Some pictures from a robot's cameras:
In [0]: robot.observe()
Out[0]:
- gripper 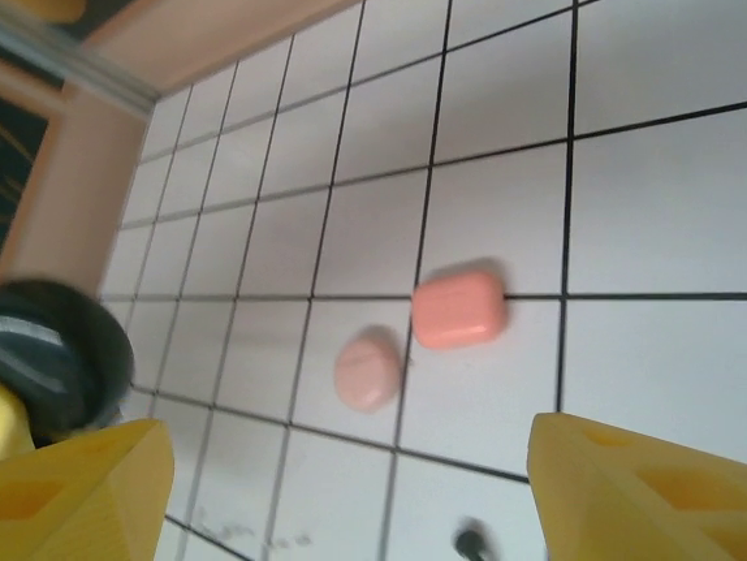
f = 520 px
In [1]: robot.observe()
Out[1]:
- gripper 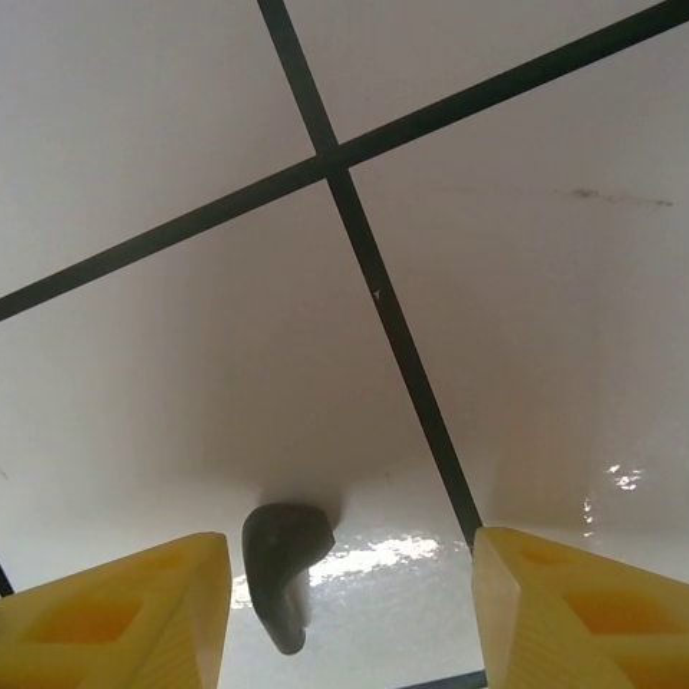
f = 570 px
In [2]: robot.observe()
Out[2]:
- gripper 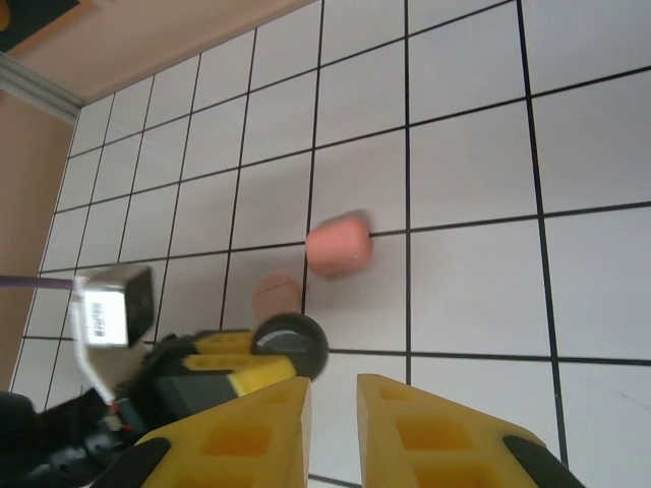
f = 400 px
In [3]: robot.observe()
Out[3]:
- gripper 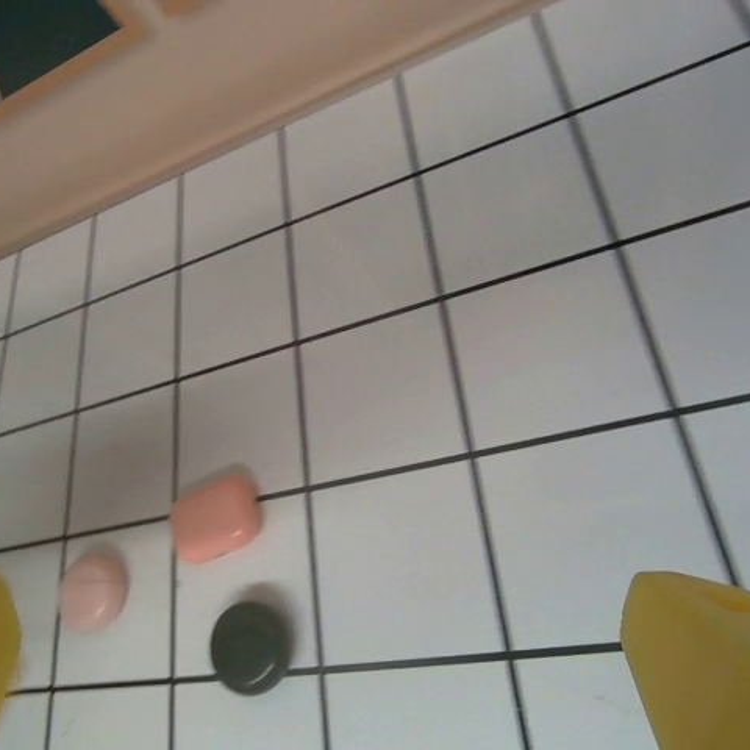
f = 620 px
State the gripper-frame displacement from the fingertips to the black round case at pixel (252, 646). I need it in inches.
left 1.2, down 8.1 and forward 6.6
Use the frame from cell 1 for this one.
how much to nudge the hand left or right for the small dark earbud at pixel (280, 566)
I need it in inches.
left 0.5
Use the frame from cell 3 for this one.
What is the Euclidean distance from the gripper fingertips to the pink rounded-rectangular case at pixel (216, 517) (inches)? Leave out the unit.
11.4
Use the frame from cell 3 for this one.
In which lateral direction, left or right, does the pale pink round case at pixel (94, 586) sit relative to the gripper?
left
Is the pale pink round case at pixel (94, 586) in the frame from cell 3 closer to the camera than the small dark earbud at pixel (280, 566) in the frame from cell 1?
No
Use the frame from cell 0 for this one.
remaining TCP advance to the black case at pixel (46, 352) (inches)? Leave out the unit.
1.5
